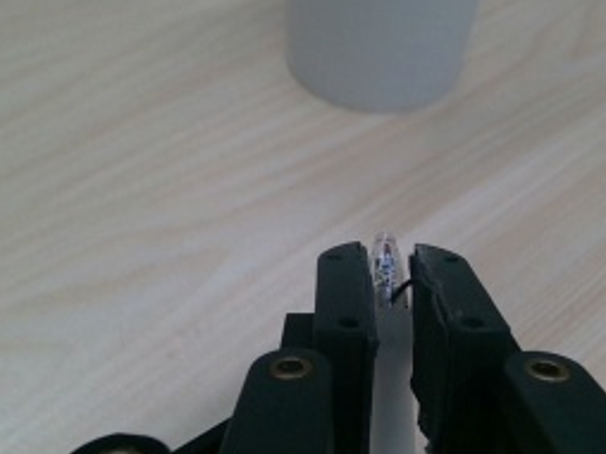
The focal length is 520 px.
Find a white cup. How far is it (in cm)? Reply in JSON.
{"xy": [380, 37], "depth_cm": 19.8}
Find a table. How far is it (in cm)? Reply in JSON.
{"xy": [53, 192], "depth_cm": 19.1}
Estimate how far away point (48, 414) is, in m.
0.15
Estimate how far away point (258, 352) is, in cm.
16.0
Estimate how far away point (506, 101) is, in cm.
23.4
